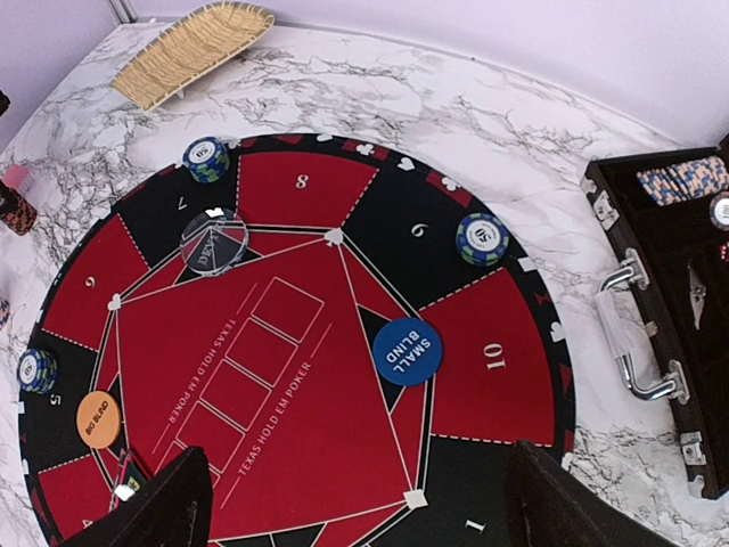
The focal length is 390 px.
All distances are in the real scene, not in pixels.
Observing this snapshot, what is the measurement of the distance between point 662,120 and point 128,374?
604 mm

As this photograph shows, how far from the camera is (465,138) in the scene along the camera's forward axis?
0.348 metres

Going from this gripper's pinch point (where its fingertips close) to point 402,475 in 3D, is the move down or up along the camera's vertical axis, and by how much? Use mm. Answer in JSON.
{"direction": "down", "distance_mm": 83}

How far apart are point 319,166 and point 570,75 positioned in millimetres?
310

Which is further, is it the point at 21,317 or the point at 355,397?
the point at 21,317

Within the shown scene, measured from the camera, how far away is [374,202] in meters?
0.323

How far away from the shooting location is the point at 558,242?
296 millimetres

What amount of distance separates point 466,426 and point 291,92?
1.193ft

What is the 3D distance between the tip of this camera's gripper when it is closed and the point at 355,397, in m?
0.168

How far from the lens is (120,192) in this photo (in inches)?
14.26

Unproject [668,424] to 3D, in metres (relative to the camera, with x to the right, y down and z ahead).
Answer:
(0.246, 0.121, 0.224)

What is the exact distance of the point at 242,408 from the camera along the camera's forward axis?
0.855ft

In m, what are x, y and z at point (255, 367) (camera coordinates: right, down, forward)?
(-0.072, 0.070, 0.273)

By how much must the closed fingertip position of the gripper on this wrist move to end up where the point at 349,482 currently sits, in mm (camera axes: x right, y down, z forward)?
(-5, 88, 141)

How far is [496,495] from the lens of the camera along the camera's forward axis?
22.2 centimetres

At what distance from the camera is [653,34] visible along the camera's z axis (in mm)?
269

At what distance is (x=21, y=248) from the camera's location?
349mm

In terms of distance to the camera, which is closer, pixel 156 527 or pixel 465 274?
pixel 156 527

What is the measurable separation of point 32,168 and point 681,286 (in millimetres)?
765

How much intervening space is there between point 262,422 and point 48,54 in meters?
0.698

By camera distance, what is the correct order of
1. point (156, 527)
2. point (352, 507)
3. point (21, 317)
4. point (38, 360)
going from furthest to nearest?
point (21, 317), point (38, 360), point (352, 507), point (156, 527)

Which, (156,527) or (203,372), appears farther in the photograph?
(203,372)

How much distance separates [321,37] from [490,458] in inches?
19.22

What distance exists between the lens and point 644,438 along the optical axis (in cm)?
22.4

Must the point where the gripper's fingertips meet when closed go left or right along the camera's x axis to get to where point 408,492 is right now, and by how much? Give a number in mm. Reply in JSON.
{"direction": "right", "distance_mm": 34}

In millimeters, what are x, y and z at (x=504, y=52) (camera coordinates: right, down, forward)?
(174, -254, 390)

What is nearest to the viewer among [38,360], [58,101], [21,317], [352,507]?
[352,507]
